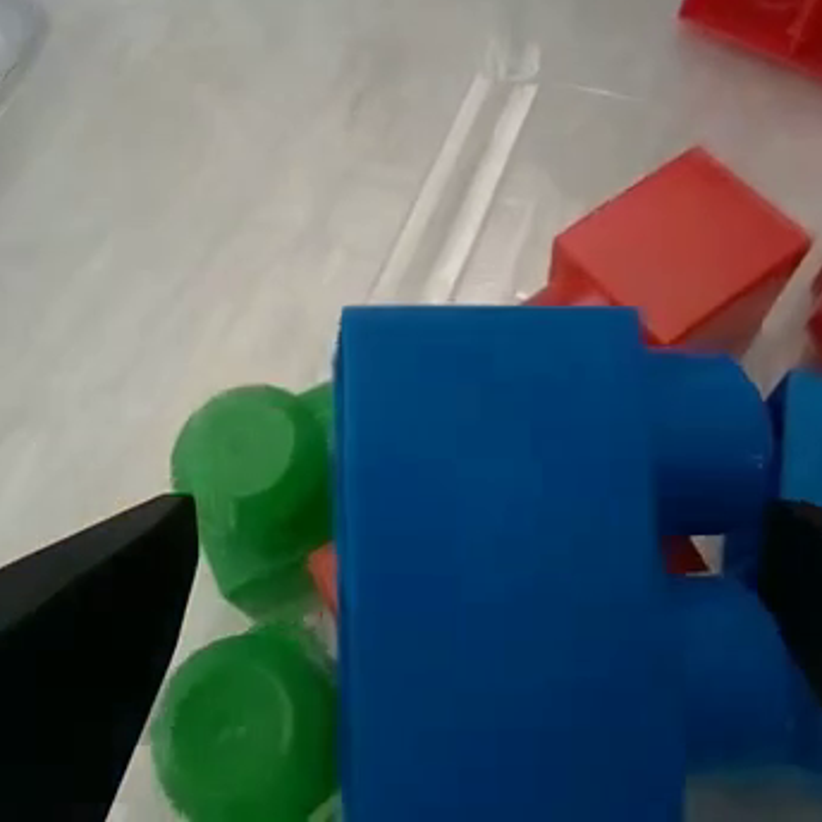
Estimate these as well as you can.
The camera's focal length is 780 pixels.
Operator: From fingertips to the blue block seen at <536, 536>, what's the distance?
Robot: approx. 0.023 meters
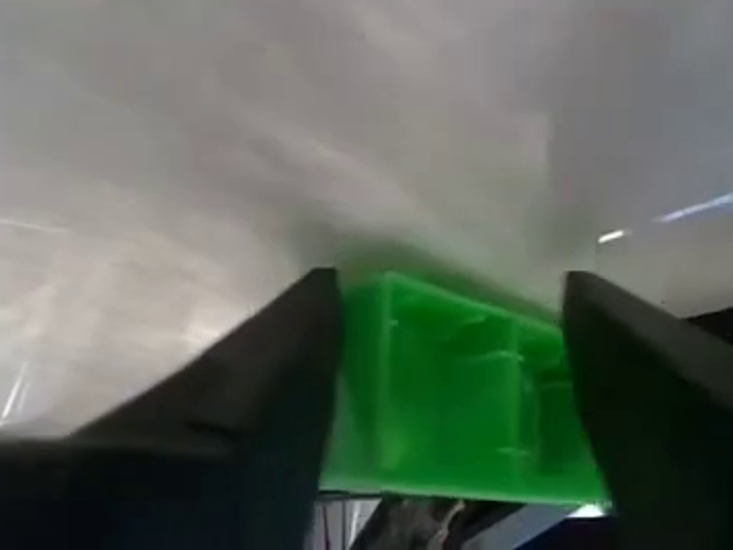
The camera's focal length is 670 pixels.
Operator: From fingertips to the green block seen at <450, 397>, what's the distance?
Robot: approx. 0.016 meters
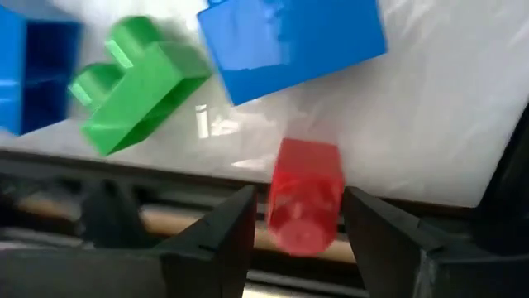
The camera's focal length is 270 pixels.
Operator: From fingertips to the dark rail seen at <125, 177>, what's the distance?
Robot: approx. 0.102 meters
